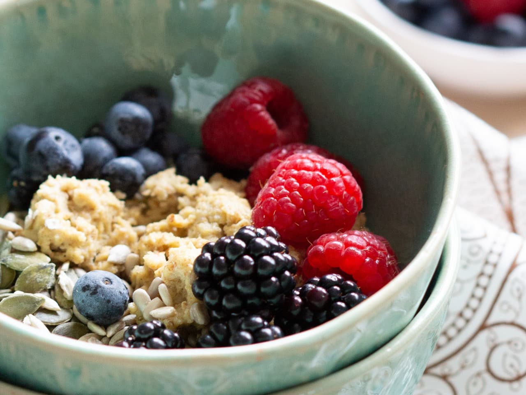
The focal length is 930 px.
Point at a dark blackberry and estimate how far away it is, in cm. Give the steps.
Pixel: (243, 273)
Endpoints: (194, 293), (289, 255)
Apparent span = sqrt((289 - 194)^2 + (293 - 255)^2) = 102 px
Physical span: about 2.0 cm
Distance from the camera = focal length * physical span / apparent span = 930 * 2.0 / 102 = 18.2 cm
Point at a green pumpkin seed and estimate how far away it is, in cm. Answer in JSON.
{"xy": [35, 278], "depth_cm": 20.7}
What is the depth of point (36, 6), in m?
0.231
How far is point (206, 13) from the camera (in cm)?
24.2
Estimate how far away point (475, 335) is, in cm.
24.1
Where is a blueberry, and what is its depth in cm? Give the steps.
Pixel: (50, 154)
Endpoints: (20, 159), (81, 149)
Apparent span = sqrt((81 - 20)^2 + (159 - 149)^2) = 62 px
Physical span: about 1.5 cm
Distance from the camera = focal length * physical span / apparent span = 930 * 1.5 / 62 = 22.5 cm
